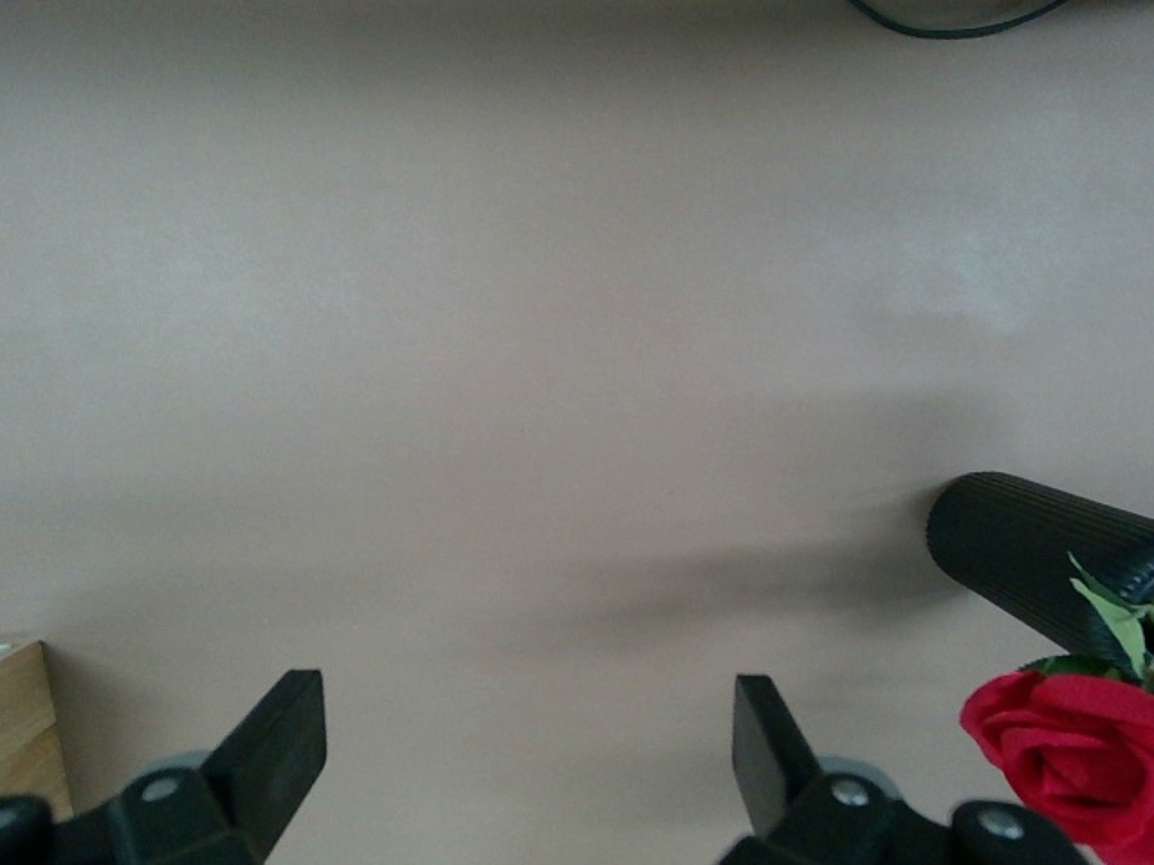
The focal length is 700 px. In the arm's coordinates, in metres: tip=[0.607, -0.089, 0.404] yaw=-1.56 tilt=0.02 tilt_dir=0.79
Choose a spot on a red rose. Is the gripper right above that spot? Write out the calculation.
Red rose: pixel (1068, 739)
Spot straight below the gripper: (572, 459)
Gap right in the picture ≈ 0.167 m
Gap up in the picture ≈ -0.048 m
Picture right, in the arm's axes = (cos(yaw), sin(yaw)) = (cos(-1.56), sin(-1.56)) = (0.011, -1.000)
Picture up, in the arm's axes = (-sin(yaw), cos(yaw)) = (1.000, 0.011)
Move = gap right * picture right + gap up * picture up = 0.167 * (0.011, -1.000) + (-0.048) * (1.000, 0.011) = (-0.046, -0.168) m
Target = tip + move = (0.607, -0.089) + (-0.046, -0.168) = (0.561, -0.257) m
Length of the move = sqrt((-0.046)^2 + (-0.168)^2) = 0.174 m
Lined up (within 0.02 m)? 0.174 >= 0.02, so no
